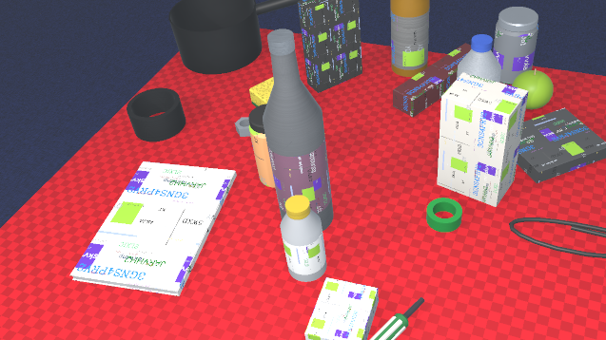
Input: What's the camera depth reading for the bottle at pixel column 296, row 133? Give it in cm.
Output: 76.3 cm.
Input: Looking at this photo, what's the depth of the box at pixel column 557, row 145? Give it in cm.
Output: 93.4 cm.
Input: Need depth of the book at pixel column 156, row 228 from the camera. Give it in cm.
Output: 91.7 cm.
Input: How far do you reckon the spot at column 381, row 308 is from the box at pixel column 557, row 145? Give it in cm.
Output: 38.3 cm.
